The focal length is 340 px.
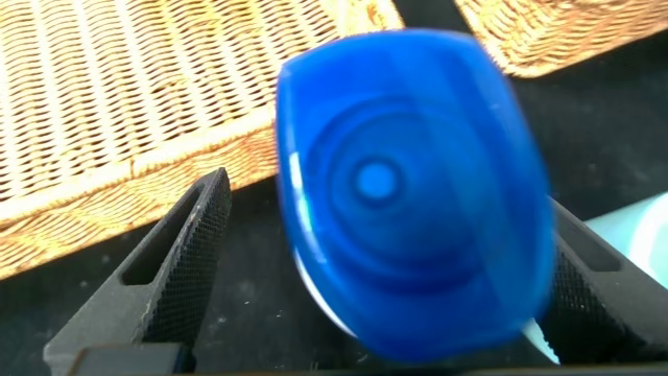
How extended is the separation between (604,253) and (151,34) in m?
0.275

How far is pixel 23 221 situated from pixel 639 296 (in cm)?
21.1

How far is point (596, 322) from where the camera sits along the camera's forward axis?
0.070 m

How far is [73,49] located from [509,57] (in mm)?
300

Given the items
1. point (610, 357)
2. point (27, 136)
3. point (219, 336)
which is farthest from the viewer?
point (27, 136)

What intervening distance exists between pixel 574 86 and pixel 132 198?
0.295 meters

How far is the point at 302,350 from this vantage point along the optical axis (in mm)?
181

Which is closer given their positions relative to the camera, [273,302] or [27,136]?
[273,302]

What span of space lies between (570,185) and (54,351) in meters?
0.257

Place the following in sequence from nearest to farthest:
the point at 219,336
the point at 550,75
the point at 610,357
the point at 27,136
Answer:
the point at 610,357, the point at 219,336, the point at 27,136, the point at 550,75

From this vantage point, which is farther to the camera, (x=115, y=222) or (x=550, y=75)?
(x=550, y=75)

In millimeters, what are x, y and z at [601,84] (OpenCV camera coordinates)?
(197, -74, 240)

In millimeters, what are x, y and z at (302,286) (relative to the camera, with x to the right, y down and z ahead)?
(-14, 57, 192)

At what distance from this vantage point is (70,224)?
16.5cm

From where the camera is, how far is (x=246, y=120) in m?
0.149

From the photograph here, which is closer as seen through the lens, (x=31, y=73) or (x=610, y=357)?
(x=610, y=357)

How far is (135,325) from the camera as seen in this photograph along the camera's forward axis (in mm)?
65

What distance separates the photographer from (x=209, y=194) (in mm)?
101

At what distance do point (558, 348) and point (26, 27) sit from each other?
346mm

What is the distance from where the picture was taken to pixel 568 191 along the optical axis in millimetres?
212

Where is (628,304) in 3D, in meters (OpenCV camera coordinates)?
(0.061, 0.024, 0.068)

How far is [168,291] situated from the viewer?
74 millimetres

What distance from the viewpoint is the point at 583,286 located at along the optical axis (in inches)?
2.88
